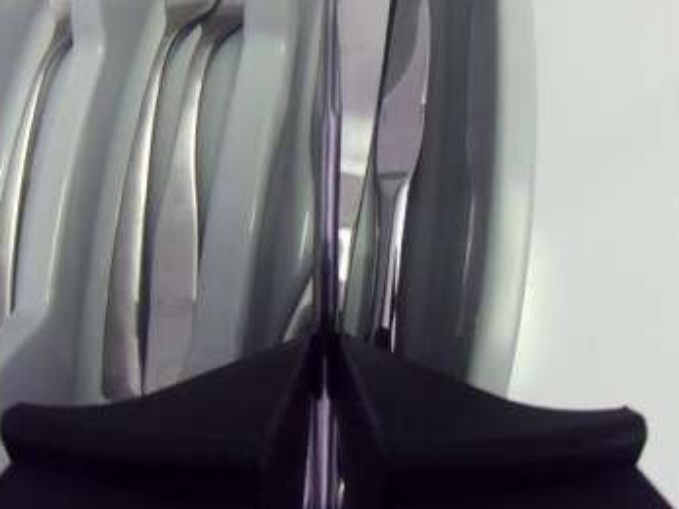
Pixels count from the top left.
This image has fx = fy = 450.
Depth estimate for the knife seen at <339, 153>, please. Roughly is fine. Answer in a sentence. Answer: It's 128 mm away.
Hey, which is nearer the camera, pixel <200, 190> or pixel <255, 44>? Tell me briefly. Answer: Pixel <255, 44>, I think.
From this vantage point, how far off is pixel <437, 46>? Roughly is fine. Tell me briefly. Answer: About 130 mm.
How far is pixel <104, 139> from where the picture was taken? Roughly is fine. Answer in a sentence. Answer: I'd say 128 mm.
